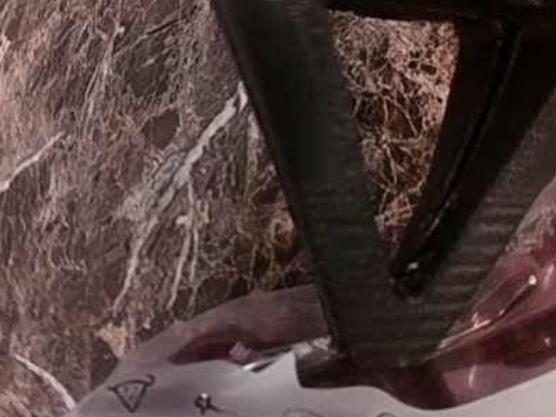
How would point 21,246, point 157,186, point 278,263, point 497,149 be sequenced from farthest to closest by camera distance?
point 21,246
point 157,186
point 278,263
point 497,149

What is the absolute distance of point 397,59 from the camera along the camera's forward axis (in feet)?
0.519

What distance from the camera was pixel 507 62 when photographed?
0.224 feet

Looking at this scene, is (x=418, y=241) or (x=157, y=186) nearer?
(x=418, y=241)

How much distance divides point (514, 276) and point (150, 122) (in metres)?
0.146

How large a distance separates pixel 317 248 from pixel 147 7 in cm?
17.9

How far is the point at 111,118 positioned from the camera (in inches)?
7.70

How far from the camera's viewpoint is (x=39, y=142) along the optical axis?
20.9cm

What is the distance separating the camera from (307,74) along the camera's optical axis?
0.053m

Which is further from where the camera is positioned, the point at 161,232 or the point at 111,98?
the point at 111,98

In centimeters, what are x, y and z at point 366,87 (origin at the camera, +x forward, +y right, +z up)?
(16.1, 3.1, 4.1)

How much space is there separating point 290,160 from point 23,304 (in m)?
0.187

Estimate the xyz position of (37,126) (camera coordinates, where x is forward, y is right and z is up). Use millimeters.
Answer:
(212, -117, 40)

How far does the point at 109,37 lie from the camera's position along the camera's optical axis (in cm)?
20.6

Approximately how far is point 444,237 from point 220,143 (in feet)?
0.382

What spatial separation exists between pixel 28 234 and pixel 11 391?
0.076 m

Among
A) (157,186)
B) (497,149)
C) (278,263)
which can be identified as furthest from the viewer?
(157,186)

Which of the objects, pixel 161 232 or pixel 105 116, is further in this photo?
pixel 105 116

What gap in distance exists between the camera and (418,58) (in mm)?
156

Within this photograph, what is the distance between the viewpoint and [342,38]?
0.546 feet

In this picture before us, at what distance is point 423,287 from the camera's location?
0.073m

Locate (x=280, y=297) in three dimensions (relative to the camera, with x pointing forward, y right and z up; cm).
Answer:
(15.3, 0.1, -2.9)
